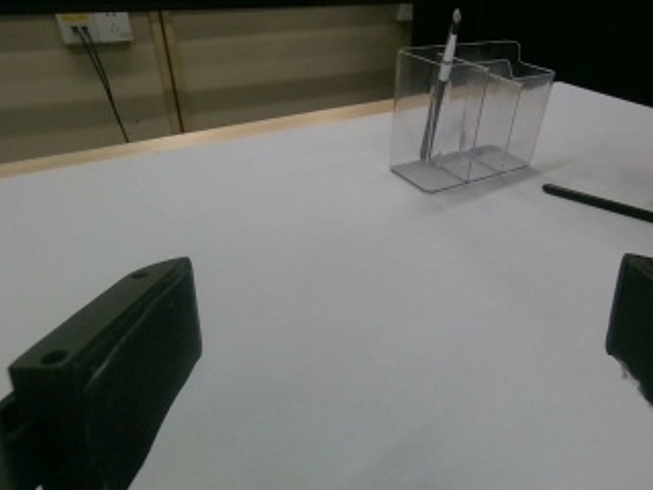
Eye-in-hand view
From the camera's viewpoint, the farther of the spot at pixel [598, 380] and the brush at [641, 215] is the brush at [641, 215].
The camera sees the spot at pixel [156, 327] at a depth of 8.0 cm.
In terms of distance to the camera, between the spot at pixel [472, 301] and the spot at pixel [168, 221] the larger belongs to the spot at pixel [168, 221].
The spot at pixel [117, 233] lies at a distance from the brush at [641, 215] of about 38.3 cm.
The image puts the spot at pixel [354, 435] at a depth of 18.0 cm.
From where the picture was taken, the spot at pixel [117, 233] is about 30.8 cm away.
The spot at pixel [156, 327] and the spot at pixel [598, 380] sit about 20.5 cm from each other.
